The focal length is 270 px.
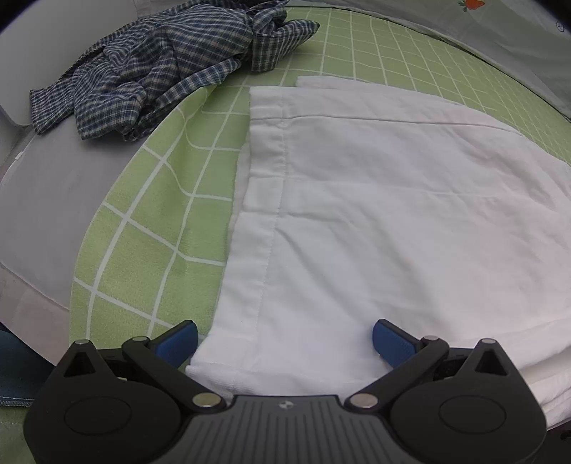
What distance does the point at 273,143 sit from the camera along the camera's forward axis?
6.95 inches

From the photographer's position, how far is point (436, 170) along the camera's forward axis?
171 millimetres

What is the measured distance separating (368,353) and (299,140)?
0.147m

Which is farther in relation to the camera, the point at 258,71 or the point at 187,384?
the point at 258,71

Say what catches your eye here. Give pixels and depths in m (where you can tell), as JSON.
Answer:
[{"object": "grey pillow", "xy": [43, 199]}, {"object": "white garment", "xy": [375, 221], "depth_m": 0.160}, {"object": "green checked bed cover", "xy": [153, 228], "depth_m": 0.149}, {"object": "crumpled blue plaid shirt", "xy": [167, 64], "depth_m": 0.181}]

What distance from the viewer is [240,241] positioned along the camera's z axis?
159mm

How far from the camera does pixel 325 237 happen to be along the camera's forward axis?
158 mm

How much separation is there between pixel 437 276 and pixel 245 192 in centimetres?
13.7

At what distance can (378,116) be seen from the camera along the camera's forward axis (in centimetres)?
18.0

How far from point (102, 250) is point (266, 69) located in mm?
244

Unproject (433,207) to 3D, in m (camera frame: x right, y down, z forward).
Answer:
(0.104, -0.036, 0.163)

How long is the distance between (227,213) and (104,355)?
0.405 feet

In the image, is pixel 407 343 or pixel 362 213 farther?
pixel 362 213

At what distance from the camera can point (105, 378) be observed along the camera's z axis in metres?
0.058

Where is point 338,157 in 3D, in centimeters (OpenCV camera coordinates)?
(3.8, -7.1, 17.4)

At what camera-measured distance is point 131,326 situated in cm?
12.5

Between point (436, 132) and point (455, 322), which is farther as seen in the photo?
point (436, 132)

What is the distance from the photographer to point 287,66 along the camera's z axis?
0.246 metres
